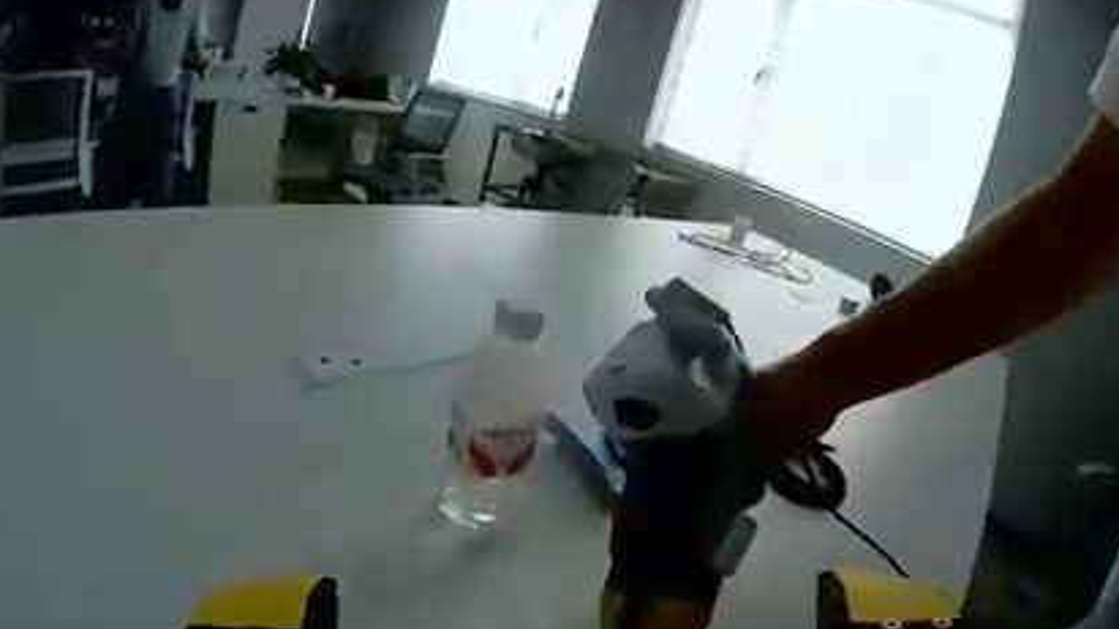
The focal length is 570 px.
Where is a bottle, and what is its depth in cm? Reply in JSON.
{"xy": [496, 401], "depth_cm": 35.1}
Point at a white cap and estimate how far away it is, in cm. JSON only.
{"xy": [515, 322], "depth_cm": 34.1}
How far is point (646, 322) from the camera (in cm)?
29.8
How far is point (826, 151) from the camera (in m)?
2.432
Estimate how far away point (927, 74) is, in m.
2.012
